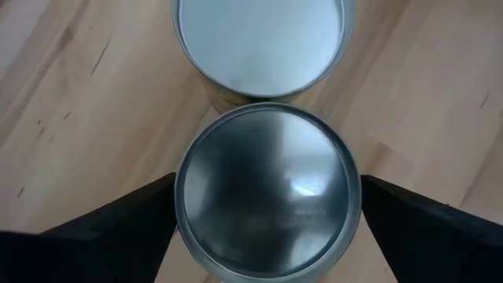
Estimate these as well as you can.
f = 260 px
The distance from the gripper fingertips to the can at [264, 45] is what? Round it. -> 2 in in a straight line.
